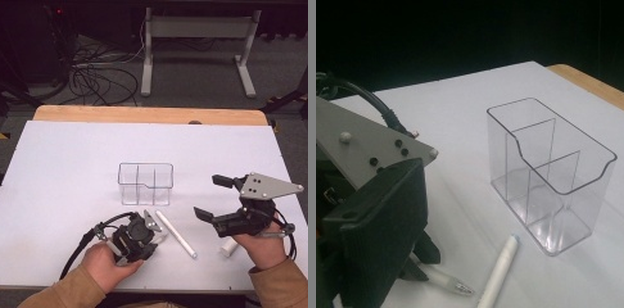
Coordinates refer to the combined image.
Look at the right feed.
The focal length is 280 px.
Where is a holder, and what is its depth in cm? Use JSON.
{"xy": [552, 173], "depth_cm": 26.6}
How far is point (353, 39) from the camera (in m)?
0.748
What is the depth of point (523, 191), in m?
0.270
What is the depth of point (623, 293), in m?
0.243
